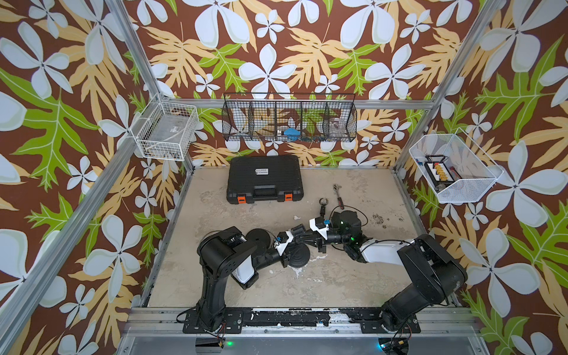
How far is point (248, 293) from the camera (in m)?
0.819
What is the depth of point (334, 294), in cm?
82.0
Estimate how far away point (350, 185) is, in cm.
115.7
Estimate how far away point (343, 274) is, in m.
0.870
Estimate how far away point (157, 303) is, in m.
0.799
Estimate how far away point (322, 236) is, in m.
0.740
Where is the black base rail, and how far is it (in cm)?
(214, 320), 65.4 cm
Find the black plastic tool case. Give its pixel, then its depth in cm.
(251, 178), 108.7 cm
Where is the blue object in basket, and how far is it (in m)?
(293, 134), 0.965 m
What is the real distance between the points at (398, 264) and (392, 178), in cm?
77.3
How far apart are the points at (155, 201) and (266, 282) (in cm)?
58.2
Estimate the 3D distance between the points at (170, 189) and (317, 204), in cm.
72.8
